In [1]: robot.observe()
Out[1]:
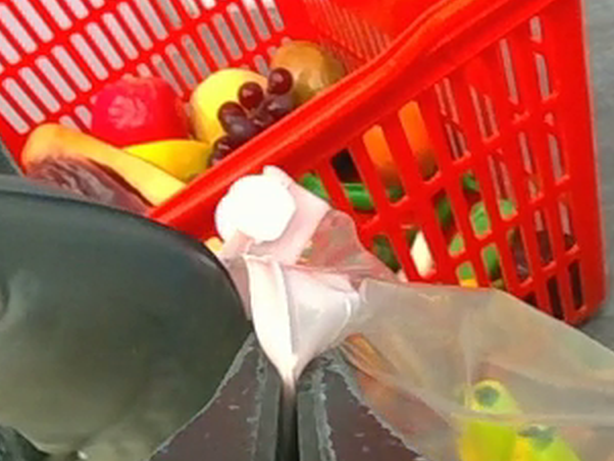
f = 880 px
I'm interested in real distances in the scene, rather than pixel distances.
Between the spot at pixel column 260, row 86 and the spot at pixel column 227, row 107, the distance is 0.030 meters.
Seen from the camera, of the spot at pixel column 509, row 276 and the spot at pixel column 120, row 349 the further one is the spot at pixel column 509, row 276.
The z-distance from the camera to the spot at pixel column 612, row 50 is 0.660 meters.
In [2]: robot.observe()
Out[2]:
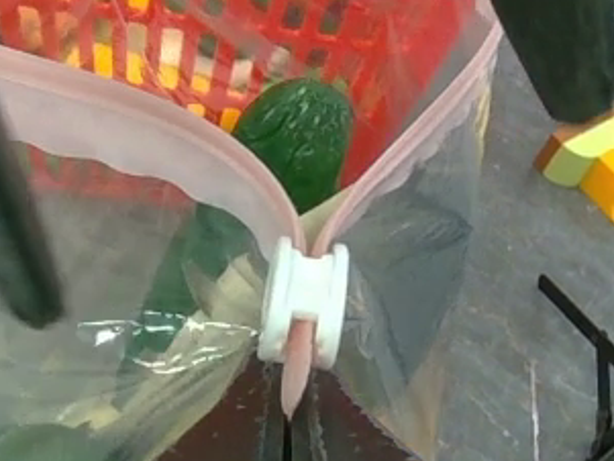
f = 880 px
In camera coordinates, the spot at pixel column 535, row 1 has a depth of 0.098 meters.
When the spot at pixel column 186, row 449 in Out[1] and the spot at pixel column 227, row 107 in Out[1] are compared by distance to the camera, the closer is the spot at pixel column 186, row 449 in Out[1].
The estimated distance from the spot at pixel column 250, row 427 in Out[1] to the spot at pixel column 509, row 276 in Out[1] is 0.360 meters.
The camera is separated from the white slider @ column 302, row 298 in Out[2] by 0.110 meters.
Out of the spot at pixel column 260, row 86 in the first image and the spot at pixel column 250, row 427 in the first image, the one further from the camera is the spot at pixel column 260, row 86 in the first image.
